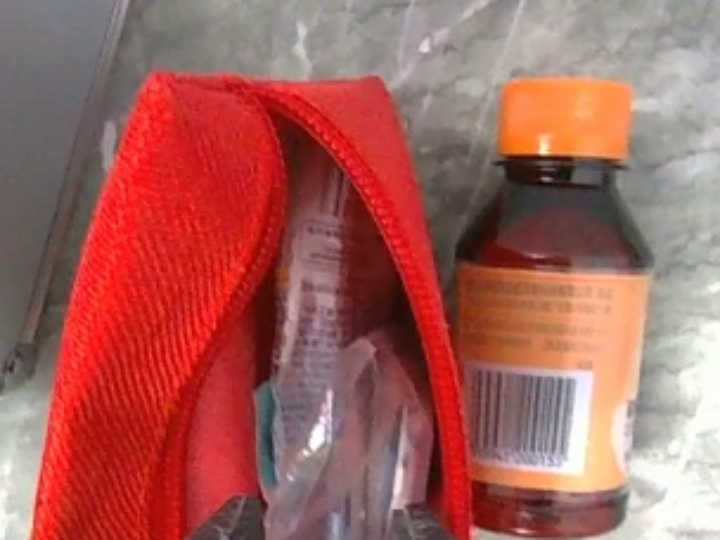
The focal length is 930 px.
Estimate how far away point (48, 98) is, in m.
0.212
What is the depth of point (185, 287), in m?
0.142
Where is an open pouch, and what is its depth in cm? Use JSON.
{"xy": [145, 344], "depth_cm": 14.1}
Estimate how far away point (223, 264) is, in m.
0.143
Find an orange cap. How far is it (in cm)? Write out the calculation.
Location: (564, 119)
Opposite edges: (501, 114), (629, 120)
Size in pixels = sqrt((629 - 501)^2 + (120 - 114)^2) = 128 px
Physical size ≈ 2.7 cm
Depth = focal length * physical size / size in pixels = 930 * 2.7 / 128 = 19.6 cm
